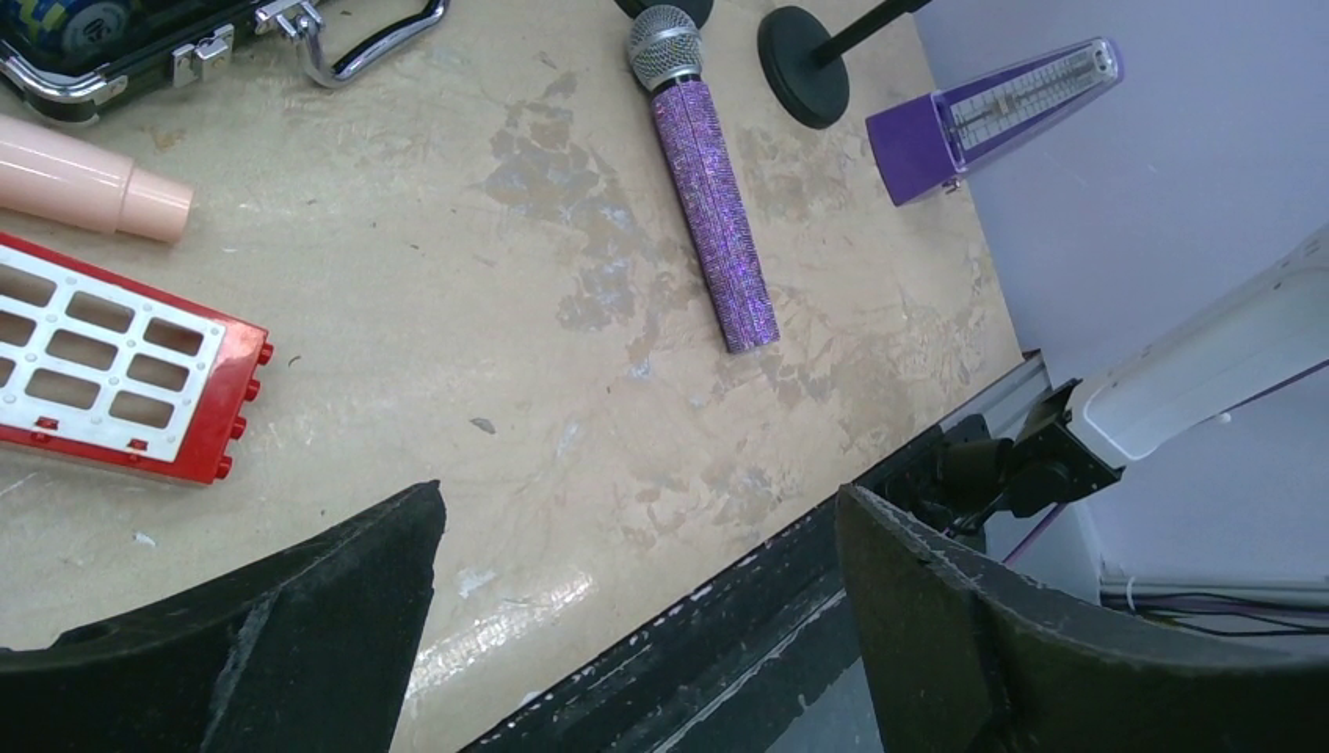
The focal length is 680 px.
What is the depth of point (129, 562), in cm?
25.4
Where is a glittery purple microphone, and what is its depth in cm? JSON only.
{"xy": [712, 206], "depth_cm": 45.2}
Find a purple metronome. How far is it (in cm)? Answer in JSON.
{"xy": [995, 115], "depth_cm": 60.2}
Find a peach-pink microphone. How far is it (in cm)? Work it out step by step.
Pixel: (85, 179)
Edges: (79, 226), (99, 147)
Size in the image = √((99 − 79)² + (226 − 147)²) = 81 px
Real size ≈ 3.0 cm
Depth = focal length × real size / size in the image = 680 × 3.0 / 81 = 25.2 cm
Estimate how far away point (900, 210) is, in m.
0.68
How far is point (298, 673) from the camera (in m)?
0.09
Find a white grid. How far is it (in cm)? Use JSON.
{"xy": [118, 378], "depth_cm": 23.1}
